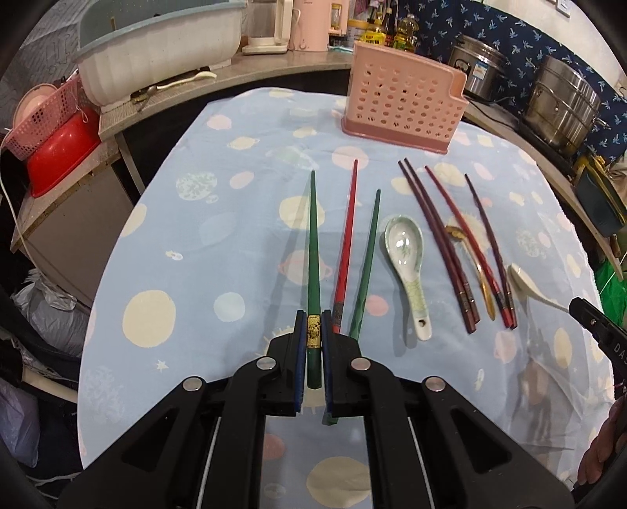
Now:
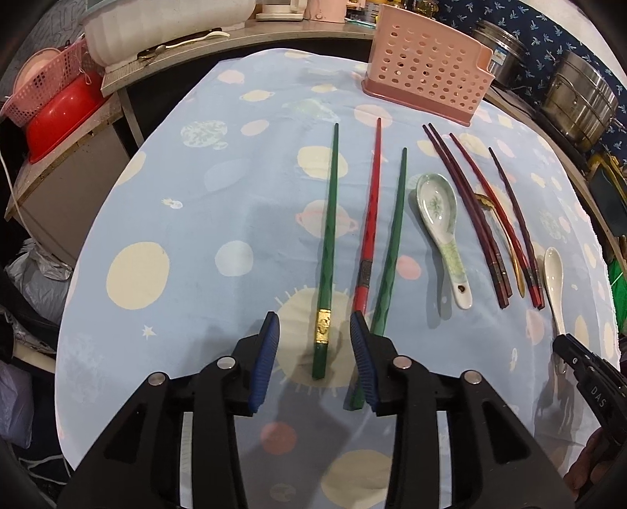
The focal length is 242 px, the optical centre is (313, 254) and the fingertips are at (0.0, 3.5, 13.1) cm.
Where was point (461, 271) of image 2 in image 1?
[423, 307]
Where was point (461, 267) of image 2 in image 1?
[423, 303]
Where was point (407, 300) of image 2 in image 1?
[375, 334]
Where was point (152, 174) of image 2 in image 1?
[153, 227]
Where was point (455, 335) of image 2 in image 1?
[420, 361]
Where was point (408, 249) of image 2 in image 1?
[378, 289]
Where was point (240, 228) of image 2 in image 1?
[232, 279]
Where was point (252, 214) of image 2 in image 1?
[241, 265]
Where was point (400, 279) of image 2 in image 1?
[369, 317]
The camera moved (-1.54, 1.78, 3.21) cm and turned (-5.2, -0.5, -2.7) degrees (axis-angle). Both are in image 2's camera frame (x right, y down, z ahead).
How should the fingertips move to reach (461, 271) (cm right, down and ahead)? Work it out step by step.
Same point in image 1: (423, 307)
Lens distortion: too large to triangulate
Depth by eye ≈ 14.3 cm
Right of the camera ≈ 10.1 cm
Down from the camera ≈ 1.2 cm
From the fingertips = (right, down, depth) − fingertips = (10.1, 1.2, 14.3) − (0.0, 3.5, 13.1) = (10.1, -2.3, 1.2) cm
Is that point where the fingertips would close? no
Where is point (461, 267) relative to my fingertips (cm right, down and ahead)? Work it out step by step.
Same point in image 1: (423, 303)
Lens distortion: too large to triangulate
Depth by eye ≈ 14.5 cm
Right of the camera ≈ 10.3 cm
Down from the camera ≈ 0.9 cm
From the fingertips = (right, down, depth) − fingertips = (10.3, 0.9, 14.5) − (0.0, 3.5, 13.1) = (10.3, -2.6, 1.4) cm
Is that point where the fingertips would close? no
